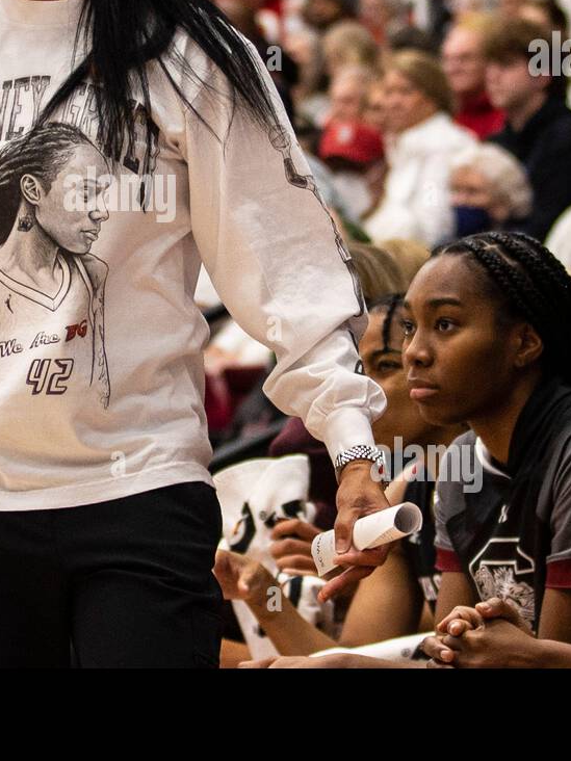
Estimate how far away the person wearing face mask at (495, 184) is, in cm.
532.0
